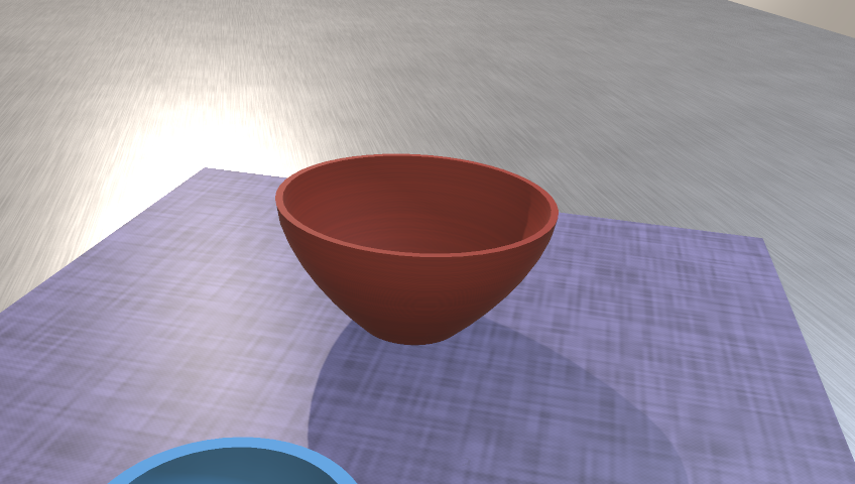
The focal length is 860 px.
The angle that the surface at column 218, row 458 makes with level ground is 85°.
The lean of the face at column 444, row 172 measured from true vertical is 13°.
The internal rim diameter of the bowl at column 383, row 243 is 0.08 metres.
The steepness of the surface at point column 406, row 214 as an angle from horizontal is 59°.
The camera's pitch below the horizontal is 24°.
